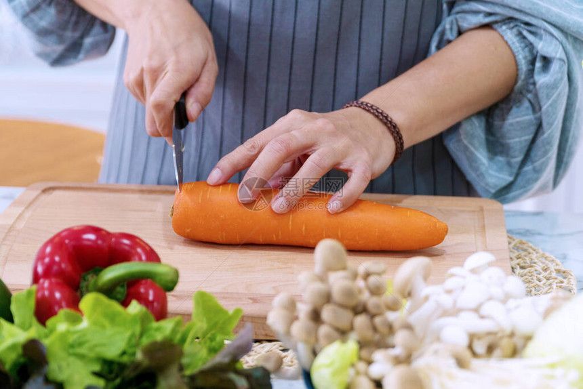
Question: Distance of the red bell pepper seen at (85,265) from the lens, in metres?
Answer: approximately 0.532 metres

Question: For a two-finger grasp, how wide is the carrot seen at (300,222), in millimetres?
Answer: approximately 40 millimetres

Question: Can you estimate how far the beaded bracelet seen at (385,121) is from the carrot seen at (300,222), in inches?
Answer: approximately 4.5 inches

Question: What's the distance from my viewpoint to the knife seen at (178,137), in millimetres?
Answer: approximately 744 millimetres

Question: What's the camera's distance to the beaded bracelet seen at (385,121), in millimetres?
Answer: approximately 750 millimetres

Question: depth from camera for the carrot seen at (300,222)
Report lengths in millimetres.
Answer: approximately 737 millimetres

